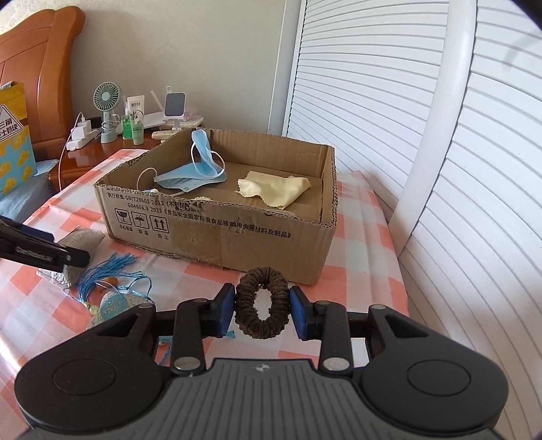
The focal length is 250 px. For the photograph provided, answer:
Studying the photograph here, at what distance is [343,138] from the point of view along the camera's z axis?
569 millimetres

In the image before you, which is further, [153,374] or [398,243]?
[398,243]

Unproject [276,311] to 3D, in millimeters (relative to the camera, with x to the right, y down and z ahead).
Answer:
(7, 40, 122)

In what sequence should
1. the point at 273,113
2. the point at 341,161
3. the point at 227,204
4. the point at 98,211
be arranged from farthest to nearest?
the point at 273,113
the point at 341,161
the point at 98,211
the point at 227,204

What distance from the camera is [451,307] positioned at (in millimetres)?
247

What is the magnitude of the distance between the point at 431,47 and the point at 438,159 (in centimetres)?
20.0

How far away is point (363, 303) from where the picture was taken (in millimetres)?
235

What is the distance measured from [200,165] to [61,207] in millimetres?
248

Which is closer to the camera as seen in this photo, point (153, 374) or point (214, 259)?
point (153, 374)

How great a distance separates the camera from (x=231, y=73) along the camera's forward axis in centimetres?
84.9

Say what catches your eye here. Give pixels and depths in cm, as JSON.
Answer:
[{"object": "blue tassel", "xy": [108, 271], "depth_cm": 23.6}, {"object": "yellow cloth", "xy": [274, 190], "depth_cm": 35.6}, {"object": "brown scrunchie", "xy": [263, 325], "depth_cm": 11.9}, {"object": "cardboard box", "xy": [220, 234], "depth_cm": 22.9}, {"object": "pale blue sachet", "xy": [115, 303], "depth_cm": 18.6}]

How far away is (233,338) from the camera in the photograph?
0.199 meters

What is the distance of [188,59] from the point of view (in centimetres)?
77.6

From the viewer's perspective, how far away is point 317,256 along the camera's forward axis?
0.723 feet

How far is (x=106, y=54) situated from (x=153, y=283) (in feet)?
3.278

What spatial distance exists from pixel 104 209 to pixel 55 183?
53.6cm

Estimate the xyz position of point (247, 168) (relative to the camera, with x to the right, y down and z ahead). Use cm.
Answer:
(-2.6, -11.2, 43.6)

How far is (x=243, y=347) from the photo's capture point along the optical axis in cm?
19.3
